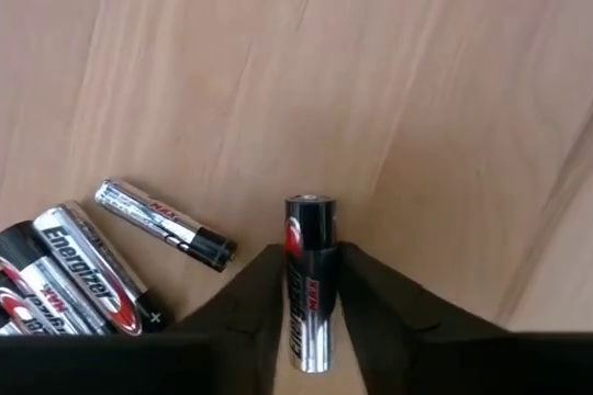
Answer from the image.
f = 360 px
**If a robot misplaced the black-and-copper battery at (310, 209) onto the silvery battery at (18, 248)'s location, which direction in the image fixes it, right or left?
1) right
2) left**
1

**From the camera's view, which way should the black-and-copper battery at (310, 209) be slid if it is meant to get closer to the silvery battery at (18, 248) sideways: left or right?
1) left
2) right**
1

